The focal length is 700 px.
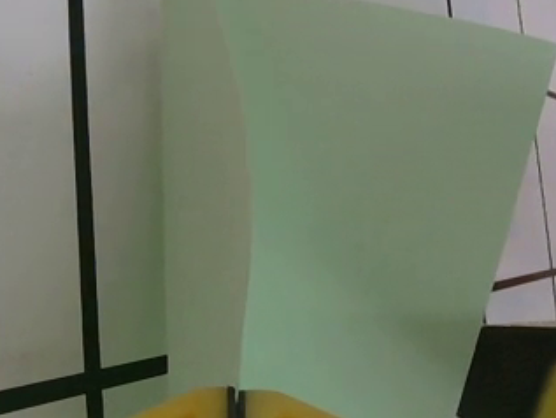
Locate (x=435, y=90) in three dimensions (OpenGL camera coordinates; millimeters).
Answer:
(30, 23, -135)

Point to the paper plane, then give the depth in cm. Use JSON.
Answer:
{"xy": [370, 204], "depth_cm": 13.1}

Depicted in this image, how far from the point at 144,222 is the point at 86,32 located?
0.136 ft

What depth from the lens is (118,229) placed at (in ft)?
0.463

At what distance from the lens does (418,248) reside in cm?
13.3

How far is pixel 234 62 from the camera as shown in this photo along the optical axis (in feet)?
0.421

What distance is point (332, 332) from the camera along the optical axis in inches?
5.06

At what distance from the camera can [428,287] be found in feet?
0.437

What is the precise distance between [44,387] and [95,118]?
0.053m

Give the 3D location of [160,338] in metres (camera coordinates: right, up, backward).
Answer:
(-0.025, -0.027, -0.148)

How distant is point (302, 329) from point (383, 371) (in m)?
0.018

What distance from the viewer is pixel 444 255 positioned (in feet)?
0.440

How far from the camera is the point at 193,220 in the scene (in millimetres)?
128

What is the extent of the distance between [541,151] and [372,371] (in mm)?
289

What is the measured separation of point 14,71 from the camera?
124 millimetres
